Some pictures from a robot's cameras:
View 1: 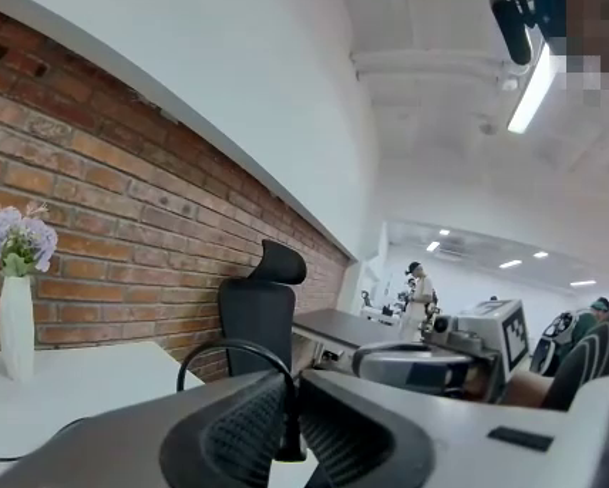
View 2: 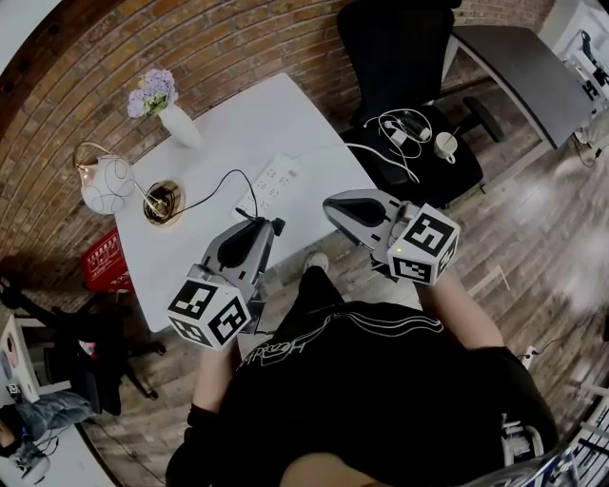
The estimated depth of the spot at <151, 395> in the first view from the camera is 33.9 cm.
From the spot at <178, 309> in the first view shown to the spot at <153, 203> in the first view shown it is 37.2 cm.
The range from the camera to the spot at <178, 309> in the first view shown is 66.6 cm.
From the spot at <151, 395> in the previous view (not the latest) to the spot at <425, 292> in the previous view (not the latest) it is 317.1 cm.
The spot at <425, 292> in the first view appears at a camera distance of 274.6 cm.
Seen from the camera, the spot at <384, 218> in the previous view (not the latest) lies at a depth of 289.8 cm.
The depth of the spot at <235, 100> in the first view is 59.1 cm.
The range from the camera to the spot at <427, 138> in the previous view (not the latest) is 254.5 cm.
